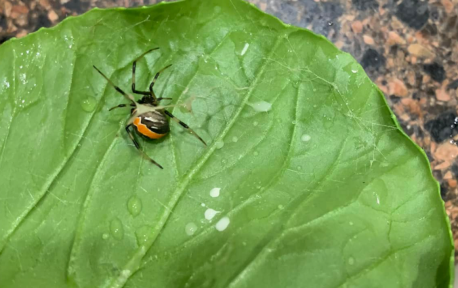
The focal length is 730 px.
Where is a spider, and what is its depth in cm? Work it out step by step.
Location: (148, 112)
Edge pixels: (133, 60), (163, 168)
Span in pixels = √((163 - 133)² + (168 - 60)²) = 112 px
Real span ≈ 2.3 cm
Depth = focal length · real span / span in pixels = 730 · 2.3 / 112 = 15.0 cm
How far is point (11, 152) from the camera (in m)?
0.146
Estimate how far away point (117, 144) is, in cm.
14.9
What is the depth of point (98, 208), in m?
0.146
